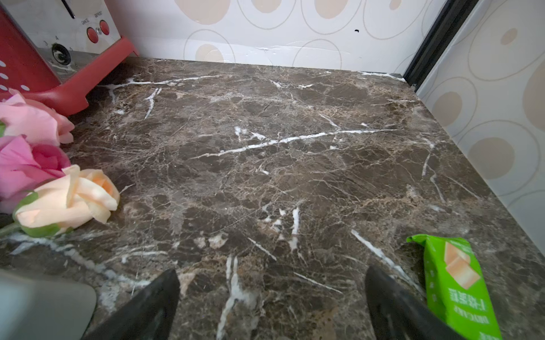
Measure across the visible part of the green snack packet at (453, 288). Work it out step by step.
Actual size ≈ 4.4 cm
Endpoints: (426, 297), (483, 279)
Apparent size = √((483 - 426)² + (297 - 279)²) = 60 px
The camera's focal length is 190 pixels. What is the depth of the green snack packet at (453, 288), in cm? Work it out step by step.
Depth = focal length × actual size / apparent size = 190 × 4.4 / 60 = 13.9 cm
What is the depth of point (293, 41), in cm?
37.4
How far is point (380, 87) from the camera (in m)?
0.338
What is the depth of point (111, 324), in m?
0.062
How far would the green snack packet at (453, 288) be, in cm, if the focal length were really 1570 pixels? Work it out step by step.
Depth = focal length × actual size / apparent size = 1570 × 4.4 / 60 = 115.1 cm
